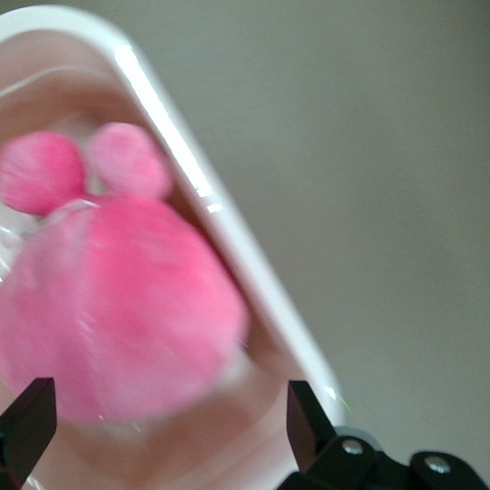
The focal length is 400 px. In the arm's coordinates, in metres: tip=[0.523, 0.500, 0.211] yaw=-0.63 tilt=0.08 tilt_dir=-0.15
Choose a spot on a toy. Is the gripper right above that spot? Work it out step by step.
Toy: pixel (118, 303)
Spot straight below the gripper: (174, 347)
Gap right in the picture ≈ -0.030 m
Gap up in the picture ≈ 0.025 m
Picture right, in the arm's axes = (cos(yaw), sin(yaw)) = (cos(-0.63), sin(-0.63)) = (0.808, -0.589)
Picture up, in the arm's axes = (-sin(yaw), cos(yaw)) = (0.589, 0.808)
Move = gap right × picture right + gap up × picture up = -0.030 × (0.808, -0.589) + 0.025 × (0.589, 0.808) = (-0.010, 0.038) m
Goal = tip + move = (0.523, 0.500) + (-0.010, 0.038) = (0.513, 0.538) m
Distance to move = √((-0.010)² + 0.038²) = 0.039 m
Lined up (within 0.02 m)? 0.039 ≥ 0.02, so no
